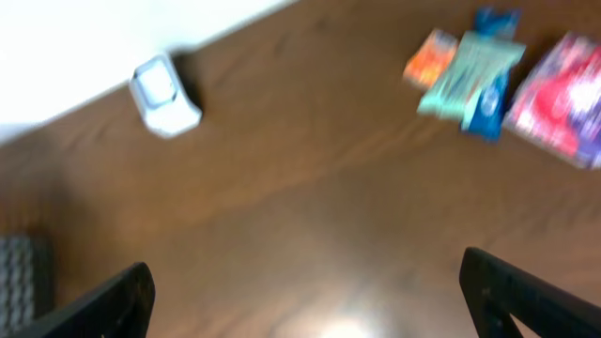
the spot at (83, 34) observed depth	53.3 cm
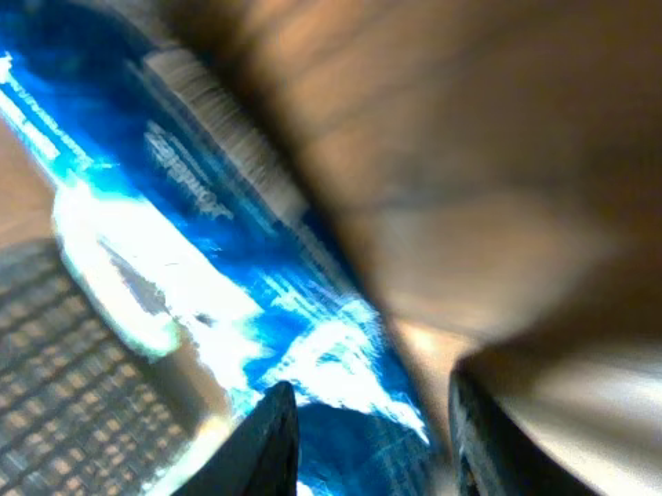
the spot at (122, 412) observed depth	57.9 cm
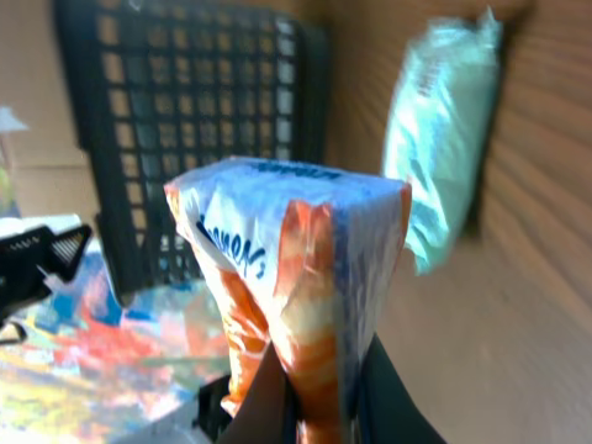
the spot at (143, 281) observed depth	56.8 cm
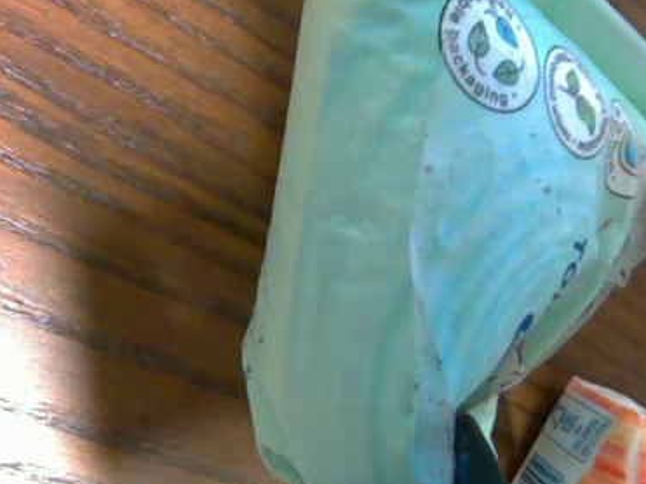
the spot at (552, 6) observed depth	10.4 cm
